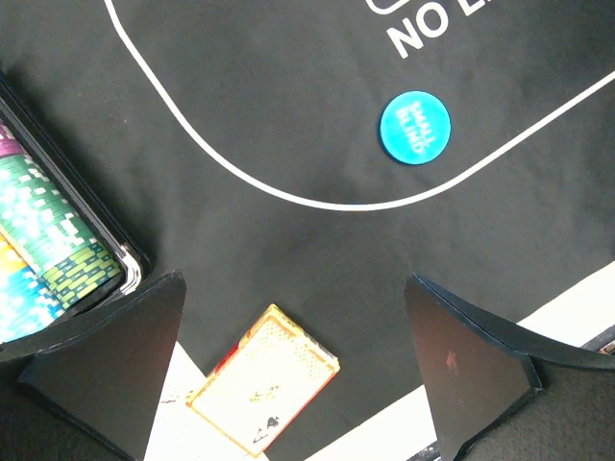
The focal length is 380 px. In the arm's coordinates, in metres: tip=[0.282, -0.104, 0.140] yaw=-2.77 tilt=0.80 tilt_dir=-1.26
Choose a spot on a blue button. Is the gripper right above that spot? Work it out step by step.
Blue button: pixel (414, 126)
Going straight down, the gripper lands at: (291, 248)
Error right in the picture ~ 0.087 m
Error up in the picture ~ 0.086 m
Picture right, in the arm's axes = (cos(yaw), sin(yaw)) = (cos(-2.77), sin(-2.77)) = (-0.932, -0.363)
Picture up, in the arm's axes = (-sin(yaw), cos(yaw)) = (0.363, -0.932)
Move = error right * picture right + error up * picture up = 0.087 * (-0.932, -0.363) + 0.086 * (0.363, -0.932) = (-0.050, -0.112) m
Goal = tip + move = (0.282, -0.104) + (-0.050, -0.112) = (0.232, -0.216) m
Length of the move = sqrt((-0.050)**2 + (-0.112)**2) = 0.123 m
Lined up (within 0.02 m)? 0.123 >= 0.02, so no
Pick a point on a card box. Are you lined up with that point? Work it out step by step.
Card box: pixel (264, 379)
Going straight down, the gripper lands at: (291, 248)
Error right in the picture ~ -0.019 m
Error up in the picture ~ -0.090 m
Picture right, in the arm's axes = (cos(yaw), sin(yaw)) = (cos(-2.77), sin(-2.77)) = (-0.932, -0.363)
Picture up, in the arm's axes = (-sin(yaw), cos(yaw)) = (0.363, -0.932)
Move = error right * picture right + error up * picture up = -0.019 * (-0.932, -0.363) + (-0.090) * (0.363, -0.932) = (-0.015, 0.091) m
Goal = tip + move = (0.282, -0.104) + (-0.015, 0.091) = (0.267, -0.013) m
Length of the move = sqrt((-0.015)**2 + 0.091**2) = 0.092 m
Lined up (within 0.02 m)? 0.092 >= 0.02, so no
